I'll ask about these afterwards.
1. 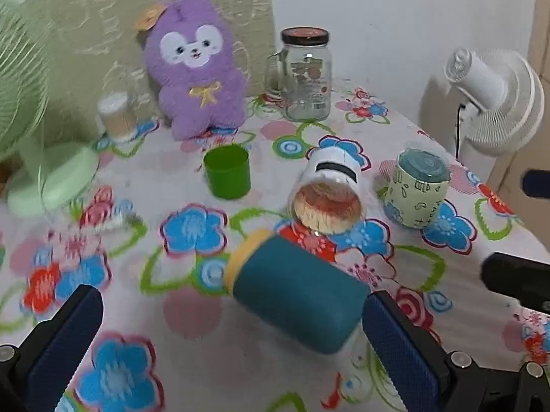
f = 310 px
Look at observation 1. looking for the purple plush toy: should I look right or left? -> Left.
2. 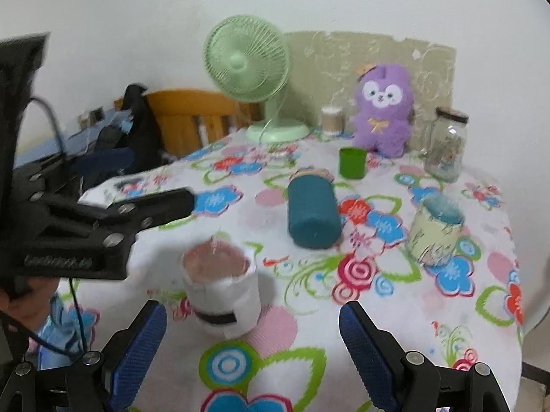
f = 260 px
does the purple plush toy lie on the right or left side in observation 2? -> Right.
